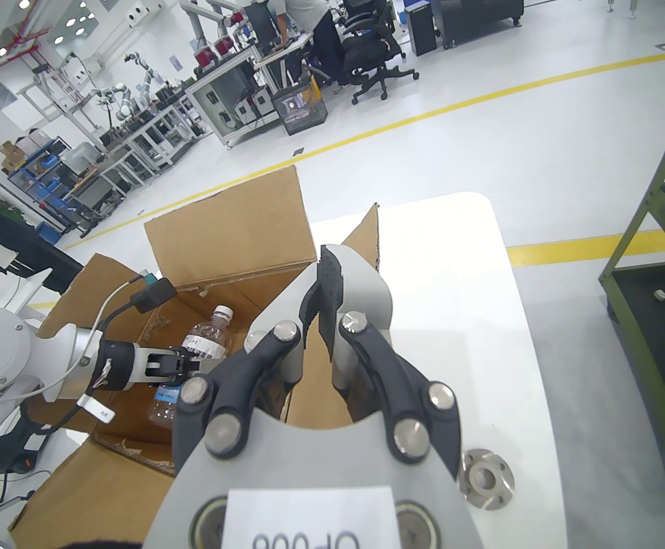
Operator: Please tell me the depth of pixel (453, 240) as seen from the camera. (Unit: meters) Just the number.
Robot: 0.428
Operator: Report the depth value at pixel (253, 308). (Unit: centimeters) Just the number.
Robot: 43.2
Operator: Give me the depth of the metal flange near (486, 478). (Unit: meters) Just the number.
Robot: 0.233
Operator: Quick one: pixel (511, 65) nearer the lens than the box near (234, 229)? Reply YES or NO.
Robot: NO
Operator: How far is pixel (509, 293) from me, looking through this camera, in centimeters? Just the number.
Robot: 33.9
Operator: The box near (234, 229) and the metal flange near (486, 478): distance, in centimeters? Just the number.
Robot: 41.1
